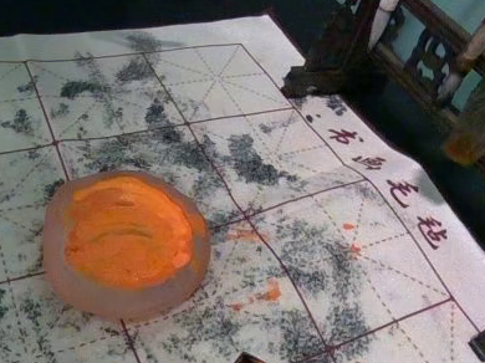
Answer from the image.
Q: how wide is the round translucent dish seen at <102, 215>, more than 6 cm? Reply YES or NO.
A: YES.
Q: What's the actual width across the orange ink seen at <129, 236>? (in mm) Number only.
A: 77
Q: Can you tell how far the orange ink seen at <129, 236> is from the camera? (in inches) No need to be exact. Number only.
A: 11
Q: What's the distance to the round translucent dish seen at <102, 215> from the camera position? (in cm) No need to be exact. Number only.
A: 28
